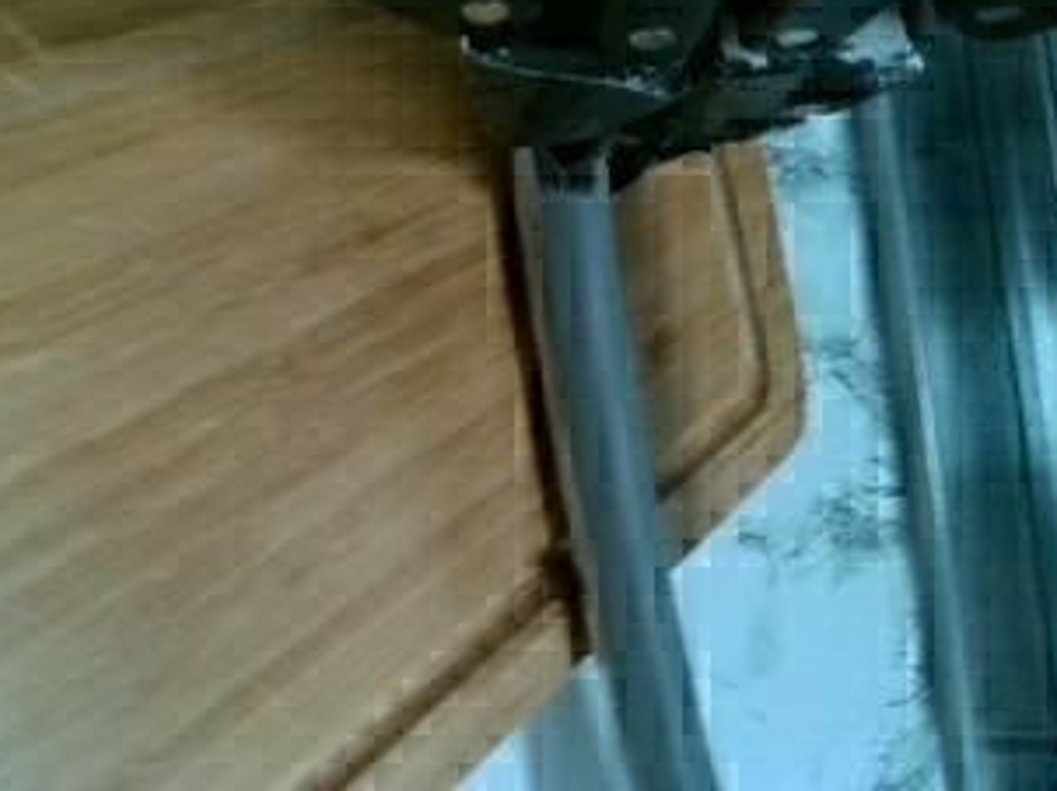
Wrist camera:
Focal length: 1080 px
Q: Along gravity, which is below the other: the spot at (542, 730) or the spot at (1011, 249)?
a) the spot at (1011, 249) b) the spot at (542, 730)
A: b
